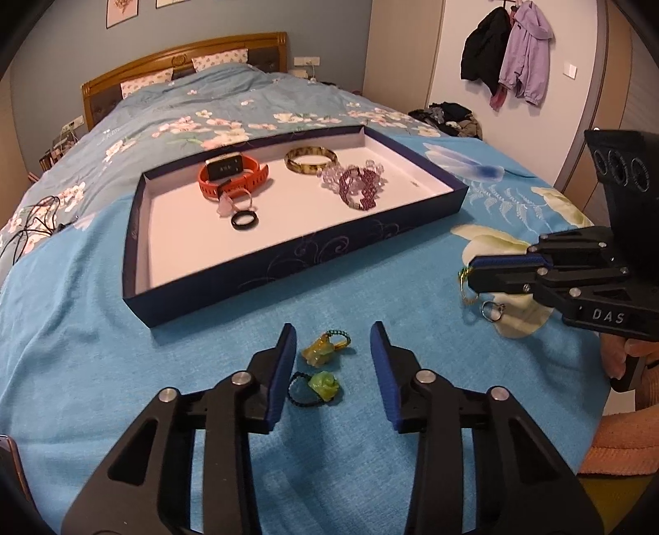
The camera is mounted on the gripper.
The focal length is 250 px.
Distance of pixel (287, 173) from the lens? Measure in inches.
10.2

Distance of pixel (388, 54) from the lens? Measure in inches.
65.9

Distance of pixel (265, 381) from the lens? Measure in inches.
3.0

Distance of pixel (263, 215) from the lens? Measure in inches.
8.2

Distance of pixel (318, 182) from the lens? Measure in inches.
9.9

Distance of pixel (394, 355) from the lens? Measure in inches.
3.5

